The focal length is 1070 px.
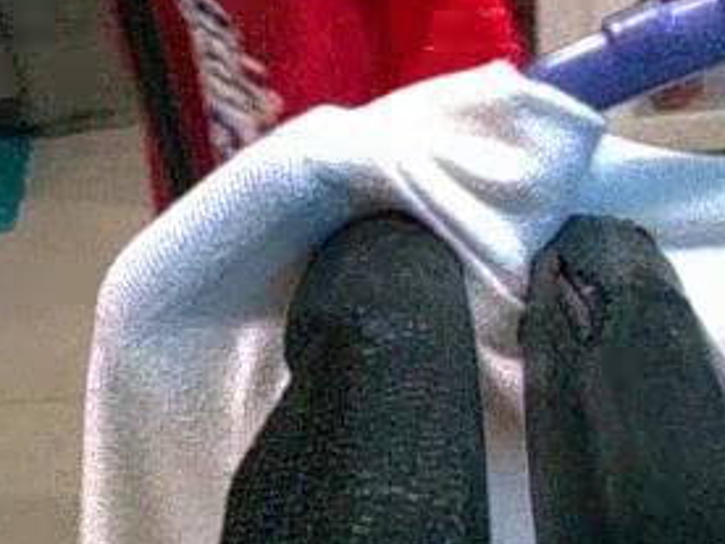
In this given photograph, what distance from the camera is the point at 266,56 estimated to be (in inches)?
22.77

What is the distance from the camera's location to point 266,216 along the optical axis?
92mm

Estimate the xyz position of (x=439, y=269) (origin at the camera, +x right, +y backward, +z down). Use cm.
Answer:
(0.6, -8.3, 0.0)

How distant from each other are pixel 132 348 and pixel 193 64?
561 mm

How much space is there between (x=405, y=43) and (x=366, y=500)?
18.67 inches

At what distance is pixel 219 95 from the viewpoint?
2.099ft

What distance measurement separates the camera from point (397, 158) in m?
0.089

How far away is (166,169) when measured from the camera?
0.694 m

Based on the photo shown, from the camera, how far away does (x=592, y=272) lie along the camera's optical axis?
0.265ft

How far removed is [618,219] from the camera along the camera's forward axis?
92mm

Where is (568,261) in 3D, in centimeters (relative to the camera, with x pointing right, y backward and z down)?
(1.6, -8.4, -0.1)

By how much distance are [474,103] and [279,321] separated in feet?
0.086

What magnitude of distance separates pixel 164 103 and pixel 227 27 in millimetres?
83

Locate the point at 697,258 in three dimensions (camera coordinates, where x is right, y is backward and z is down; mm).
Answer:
(32, -102, -1)

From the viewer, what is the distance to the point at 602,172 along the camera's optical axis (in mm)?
95

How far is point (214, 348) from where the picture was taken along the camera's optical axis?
99mm
